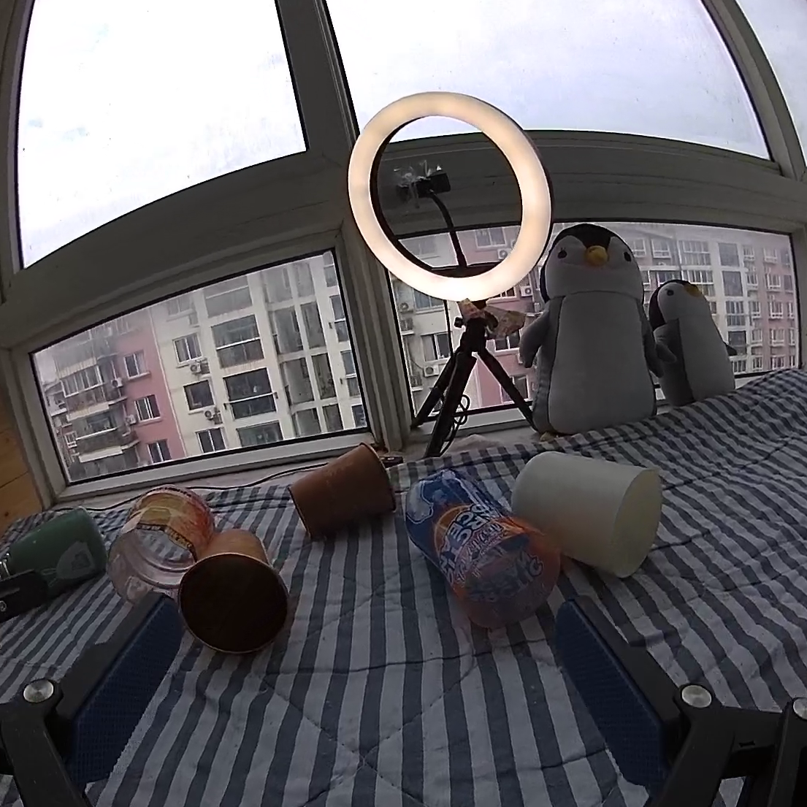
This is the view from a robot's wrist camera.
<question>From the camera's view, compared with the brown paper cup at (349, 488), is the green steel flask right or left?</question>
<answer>left</answer>
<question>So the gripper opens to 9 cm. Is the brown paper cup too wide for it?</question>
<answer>no</answer>
